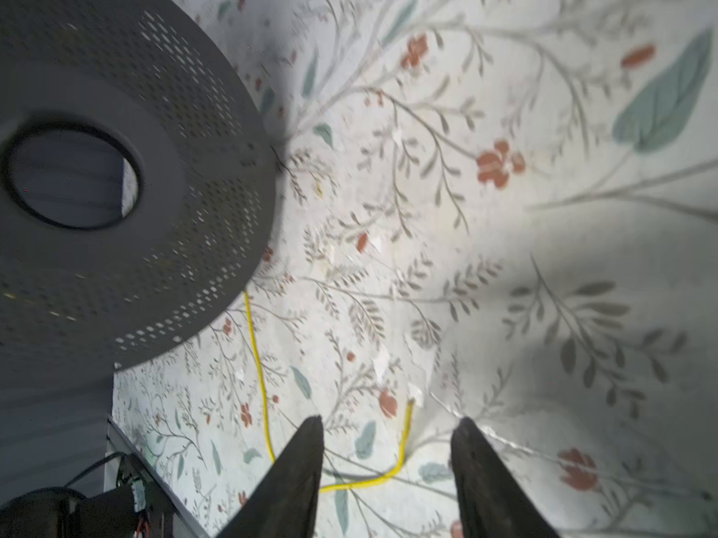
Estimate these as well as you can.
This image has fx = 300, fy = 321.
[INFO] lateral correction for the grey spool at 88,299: left
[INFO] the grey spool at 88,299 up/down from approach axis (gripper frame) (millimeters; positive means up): 4
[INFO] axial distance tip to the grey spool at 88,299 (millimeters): 66
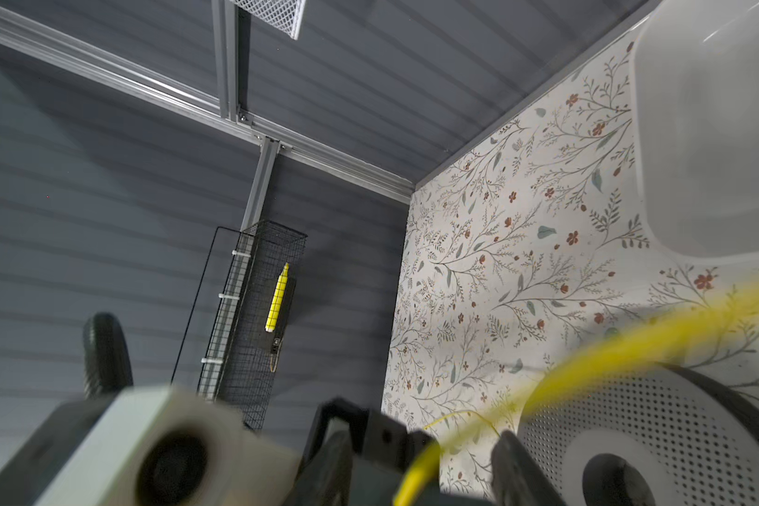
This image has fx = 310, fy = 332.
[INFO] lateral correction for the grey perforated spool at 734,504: right
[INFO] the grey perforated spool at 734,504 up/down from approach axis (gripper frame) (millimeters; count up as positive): -108
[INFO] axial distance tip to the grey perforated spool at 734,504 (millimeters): 41
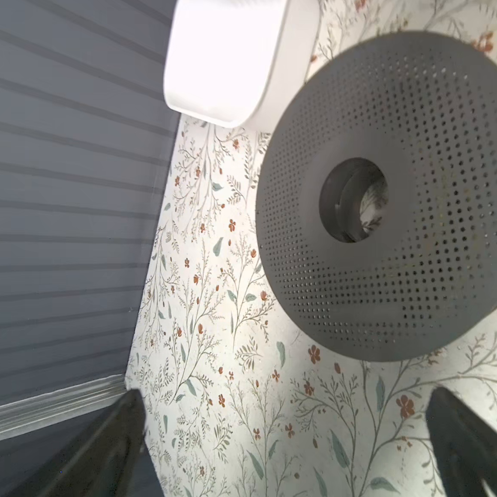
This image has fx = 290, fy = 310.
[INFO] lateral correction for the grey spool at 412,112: right
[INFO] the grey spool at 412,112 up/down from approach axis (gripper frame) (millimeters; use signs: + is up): 74
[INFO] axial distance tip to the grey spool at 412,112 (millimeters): 123
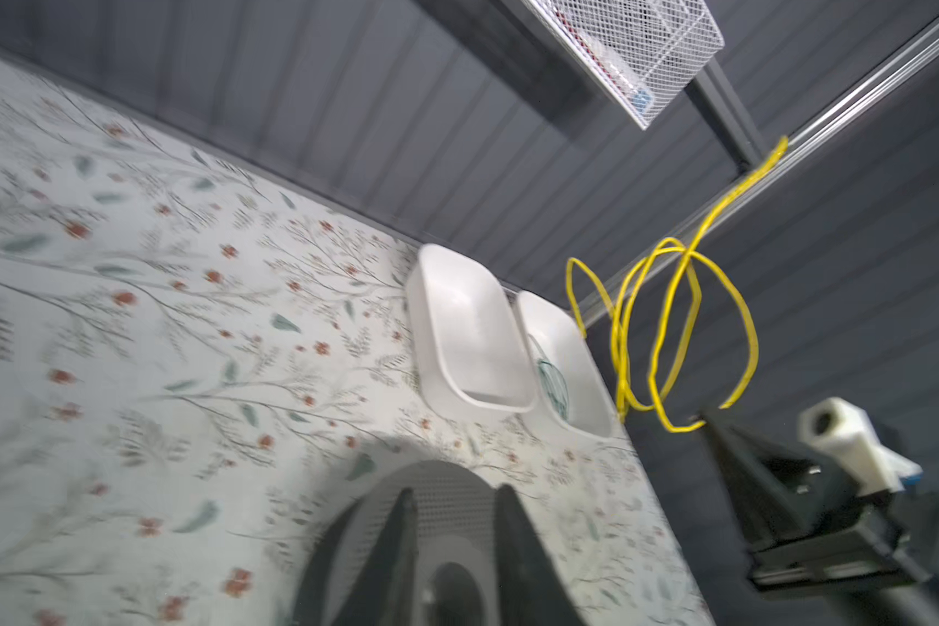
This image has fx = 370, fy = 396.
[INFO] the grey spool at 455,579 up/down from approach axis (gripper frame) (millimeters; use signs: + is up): -233
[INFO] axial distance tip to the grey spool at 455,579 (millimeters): 108
